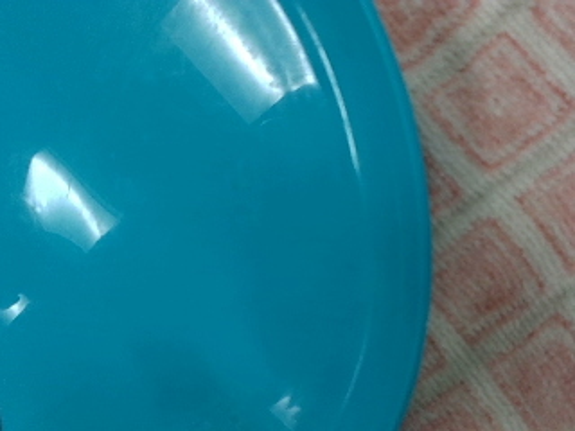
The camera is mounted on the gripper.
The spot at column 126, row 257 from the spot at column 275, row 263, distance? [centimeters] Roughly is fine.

3 centimetres

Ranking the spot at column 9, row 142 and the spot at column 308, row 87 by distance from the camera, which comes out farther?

The spot at column 9, row 142

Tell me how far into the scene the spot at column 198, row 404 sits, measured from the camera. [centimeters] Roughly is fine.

12 centimetres

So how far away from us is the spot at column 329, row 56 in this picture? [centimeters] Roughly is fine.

9 centimetres

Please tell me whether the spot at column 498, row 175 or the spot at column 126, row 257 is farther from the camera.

The spot at column 126, row 257

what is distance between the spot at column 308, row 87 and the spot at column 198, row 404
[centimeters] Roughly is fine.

7 centimetres

